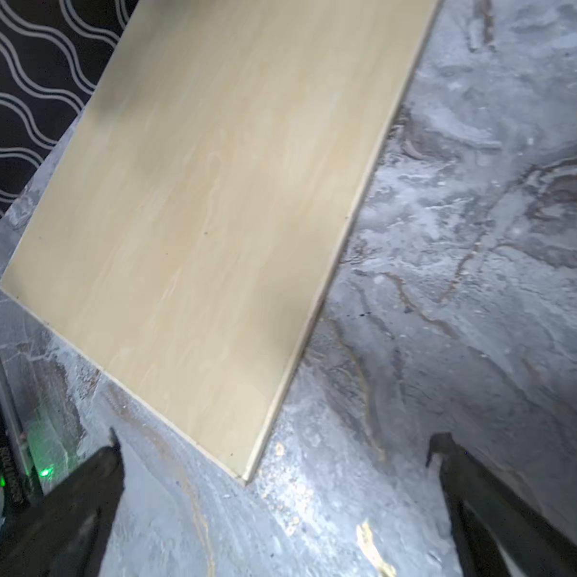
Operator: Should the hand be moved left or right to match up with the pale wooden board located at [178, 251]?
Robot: left
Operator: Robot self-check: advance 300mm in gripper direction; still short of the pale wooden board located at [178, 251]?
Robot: nope
